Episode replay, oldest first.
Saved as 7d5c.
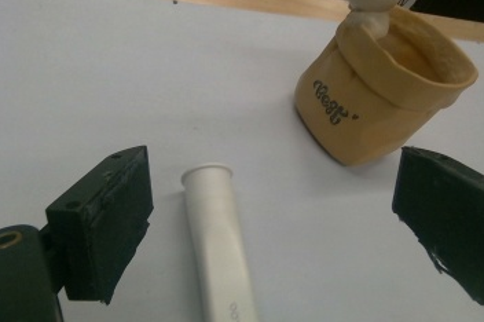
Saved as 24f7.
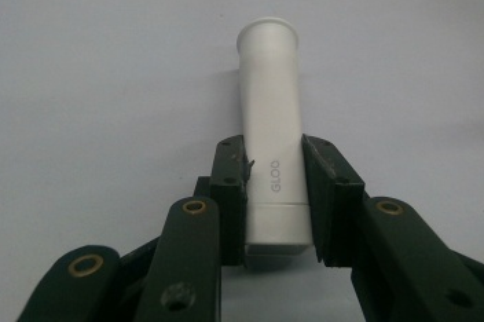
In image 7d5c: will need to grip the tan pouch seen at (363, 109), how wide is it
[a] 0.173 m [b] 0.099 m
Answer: b
